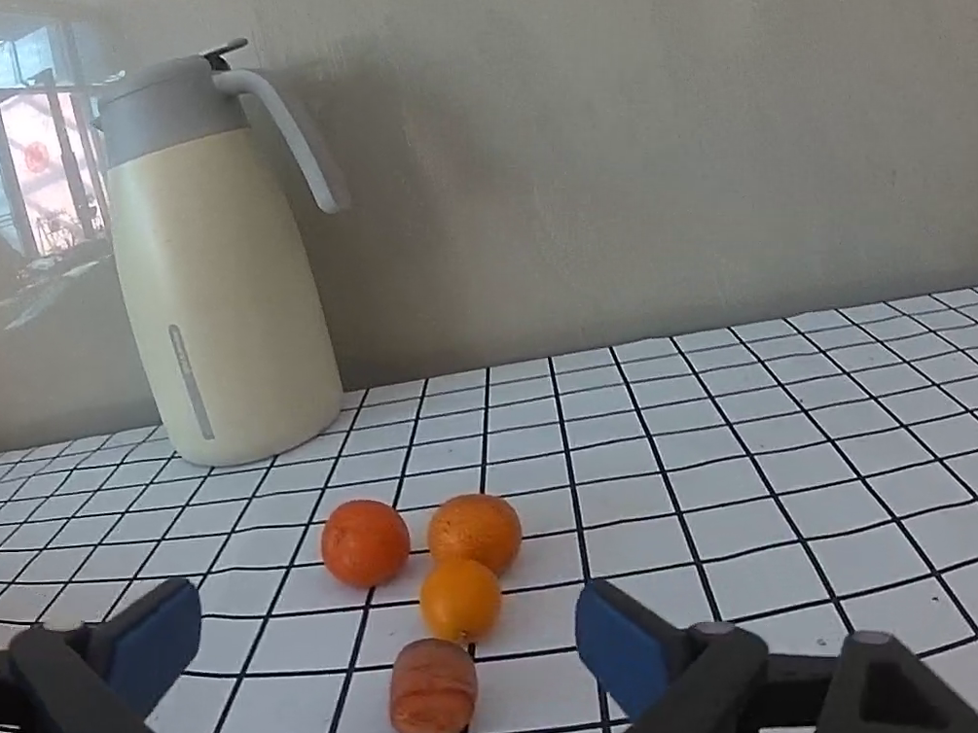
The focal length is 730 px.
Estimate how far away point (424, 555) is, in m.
0.33
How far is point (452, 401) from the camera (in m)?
0.50
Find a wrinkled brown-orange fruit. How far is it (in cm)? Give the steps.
Location: (433, 690)
Edges: (389, 685), (477, 697)
Apparent size = √((477 − 389)² + (697 − 685)²) = 89 px
Physical size ≈ 2.8 cm
Distance from the camera = focal length × physical size / apparent size = 730 × 2.8 / 89 = 23.0 cm
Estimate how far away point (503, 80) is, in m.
0.48
